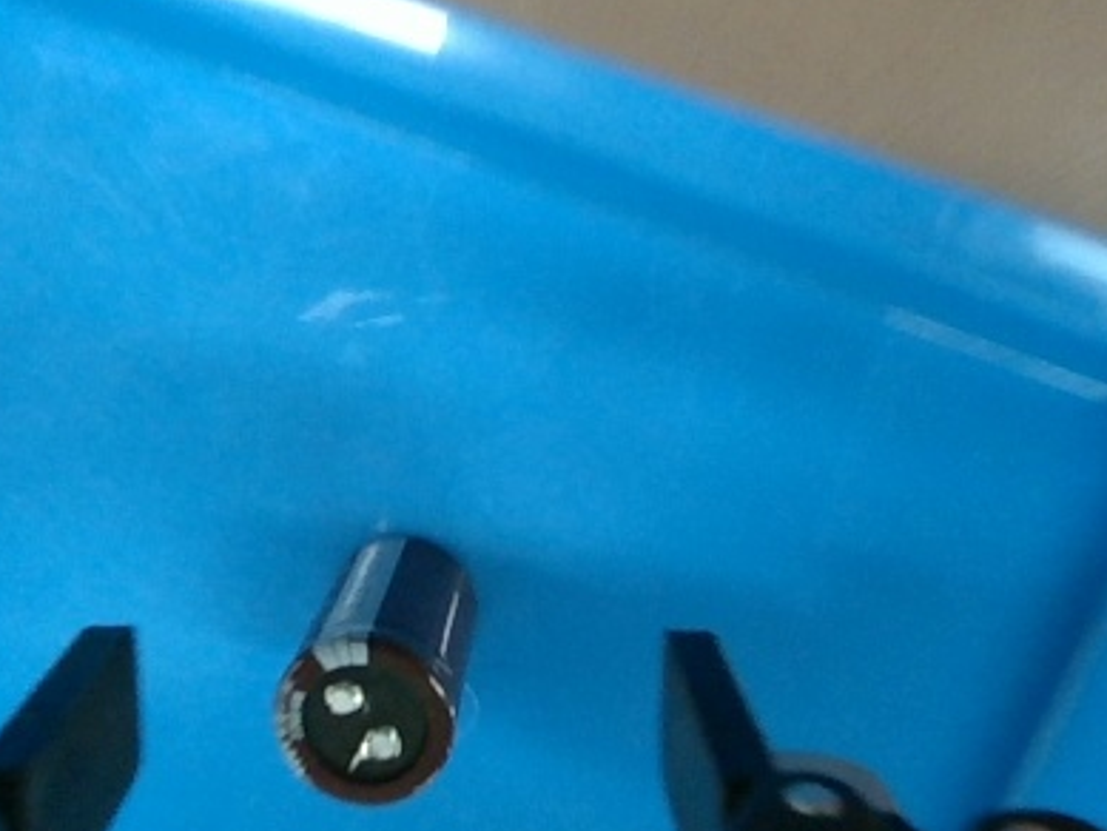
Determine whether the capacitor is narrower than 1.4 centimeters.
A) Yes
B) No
B

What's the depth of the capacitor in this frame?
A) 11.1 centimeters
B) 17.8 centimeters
B

